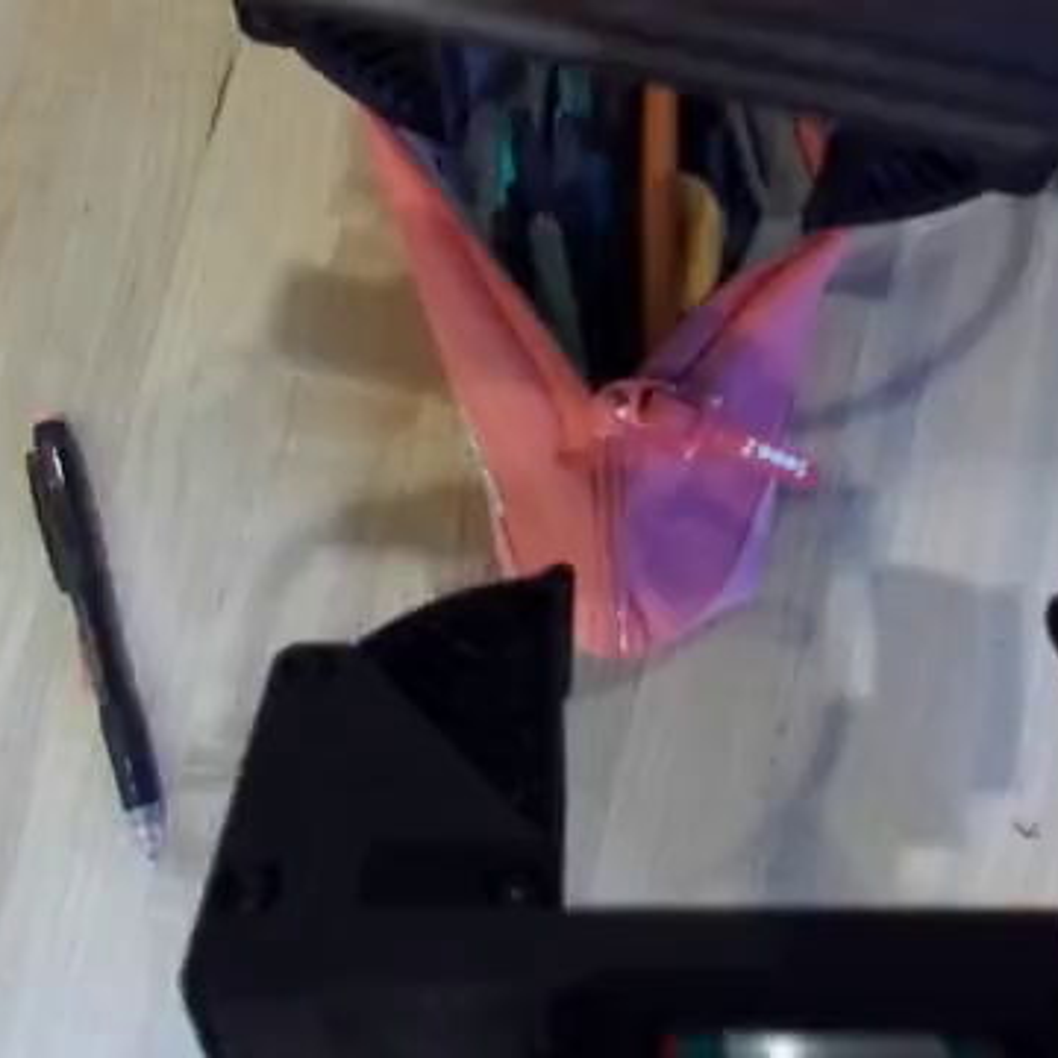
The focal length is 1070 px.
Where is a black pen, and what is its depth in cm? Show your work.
Pixel: (57, 465)
Opposite edges: (43, 421), (152, 857)
Apparent span = sqrt((152 - 43)^2 + (857 - 421)^2) = 449 px
Real span: about 14.4 cm
Distance from the camera = focal length * real span / apparent span = 1070 * 14.4 / 449 = 34.3 cm
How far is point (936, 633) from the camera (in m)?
0.343
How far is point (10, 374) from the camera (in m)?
0.354
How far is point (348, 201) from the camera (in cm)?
35.7
